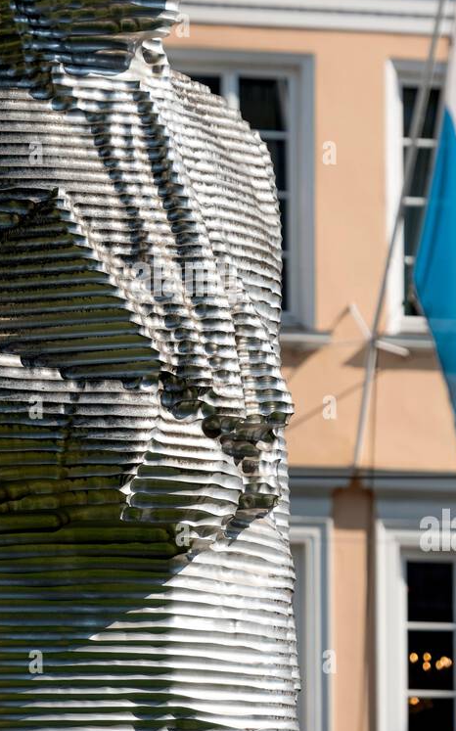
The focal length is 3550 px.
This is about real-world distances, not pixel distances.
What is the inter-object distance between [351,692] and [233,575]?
15.7m

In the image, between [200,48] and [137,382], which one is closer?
[137,382]

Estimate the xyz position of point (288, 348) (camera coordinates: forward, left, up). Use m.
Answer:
(23.73, -0.40, 0.11)

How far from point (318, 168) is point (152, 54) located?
51.3 feet

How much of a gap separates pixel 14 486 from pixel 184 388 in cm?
43

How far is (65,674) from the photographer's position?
7.46 meters

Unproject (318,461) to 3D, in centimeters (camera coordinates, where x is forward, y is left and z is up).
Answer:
(2355, -60, -64)

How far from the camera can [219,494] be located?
7.61 m

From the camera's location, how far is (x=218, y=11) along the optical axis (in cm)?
2377

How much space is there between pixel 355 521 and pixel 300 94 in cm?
290

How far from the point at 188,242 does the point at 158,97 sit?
0.41 metres

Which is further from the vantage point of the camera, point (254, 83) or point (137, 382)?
point (254, 83)

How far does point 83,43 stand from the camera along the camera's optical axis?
8.01 meters

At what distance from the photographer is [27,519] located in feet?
24.7

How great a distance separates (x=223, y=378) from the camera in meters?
7.70

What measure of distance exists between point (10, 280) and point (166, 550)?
670 millimetres

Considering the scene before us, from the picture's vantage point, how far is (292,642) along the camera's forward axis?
798 cm

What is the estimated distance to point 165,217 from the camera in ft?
25.6

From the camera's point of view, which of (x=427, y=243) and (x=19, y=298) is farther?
(x=427, y=243)

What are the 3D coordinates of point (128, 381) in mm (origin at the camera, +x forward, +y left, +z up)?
(7526, 210, -33)

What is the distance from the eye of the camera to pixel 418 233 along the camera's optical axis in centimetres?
2429
